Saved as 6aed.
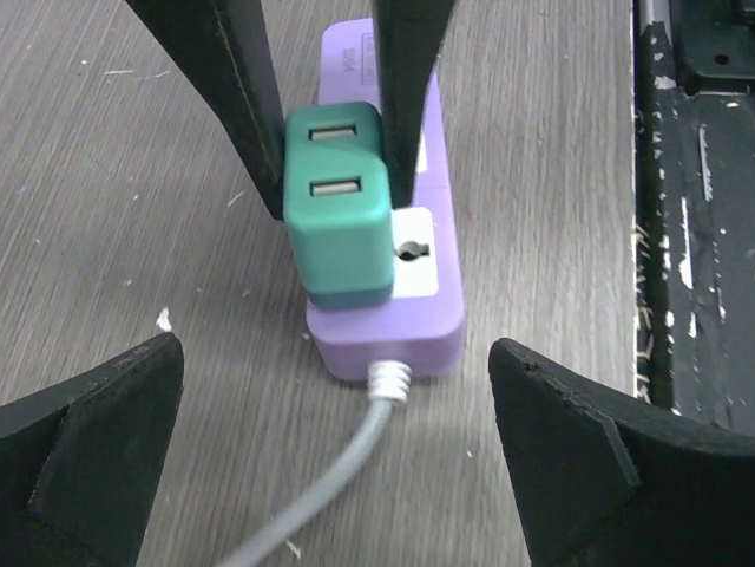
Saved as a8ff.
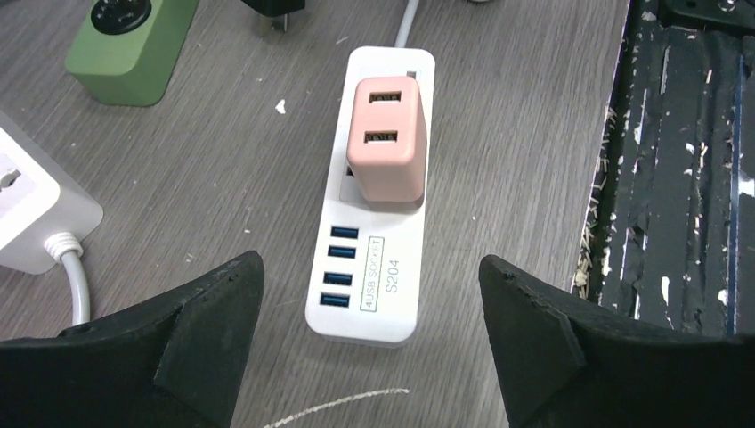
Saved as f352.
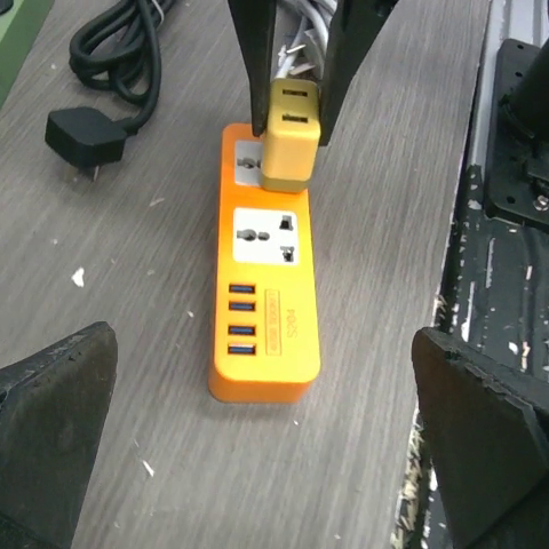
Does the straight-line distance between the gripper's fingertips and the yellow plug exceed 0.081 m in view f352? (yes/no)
yes
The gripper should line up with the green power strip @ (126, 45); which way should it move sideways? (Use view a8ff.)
left
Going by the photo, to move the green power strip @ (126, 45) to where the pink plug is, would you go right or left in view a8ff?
right
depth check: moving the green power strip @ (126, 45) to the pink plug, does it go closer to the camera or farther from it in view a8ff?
closer
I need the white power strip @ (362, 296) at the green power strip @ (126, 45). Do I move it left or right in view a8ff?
left
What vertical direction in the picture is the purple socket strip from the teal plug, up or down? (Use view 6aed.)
down
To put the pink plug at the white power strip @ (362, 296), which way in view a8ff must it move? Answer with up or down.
down
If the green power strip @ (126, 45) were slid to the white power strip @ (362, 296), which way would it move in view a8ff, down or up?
down
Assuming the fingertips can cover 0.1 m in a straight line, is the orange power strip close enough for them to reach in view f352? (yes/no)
yes
